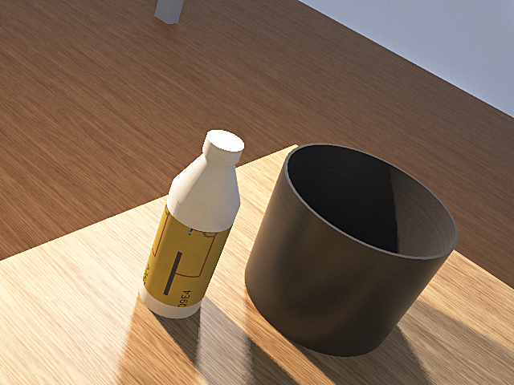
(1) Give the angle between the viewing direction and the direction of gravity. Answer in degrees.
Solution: around 59°
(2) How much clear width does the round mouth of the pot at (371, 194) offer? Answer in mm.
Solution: around 168 mm
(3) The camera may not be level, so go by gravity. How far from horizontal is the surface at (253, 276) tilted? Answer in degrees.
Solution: around 87°
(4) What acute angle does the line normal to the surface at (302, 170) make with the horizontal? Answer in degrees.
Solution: around 2°
